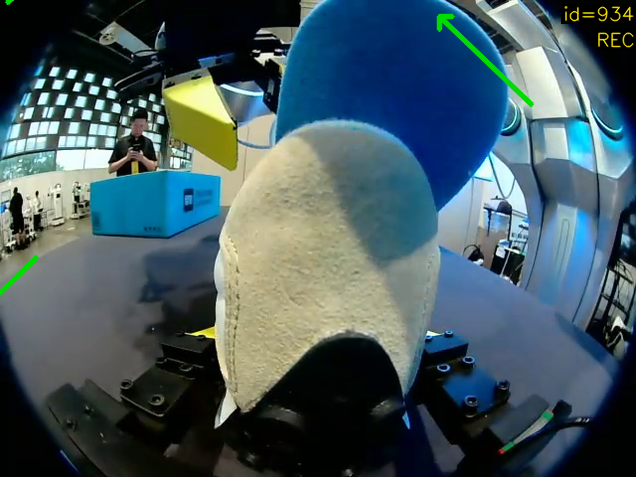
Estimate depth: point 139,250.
27.0 centimetres
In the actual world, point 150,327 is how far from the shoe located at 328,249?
16.8 centimetres
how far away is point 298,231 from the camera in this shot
4.7 centimetres
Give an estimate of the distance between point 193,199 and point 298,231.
53.2 centimetres
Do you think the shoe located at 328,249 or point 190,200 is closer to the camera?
the shoe located at 328,249
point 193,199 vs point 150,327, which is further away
point 193,199
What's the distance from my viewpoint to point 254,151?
223.3 centimetres
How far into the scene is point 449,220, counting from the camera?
220.4 centimetres
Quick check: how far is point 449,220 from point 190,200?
263.4 centimetres
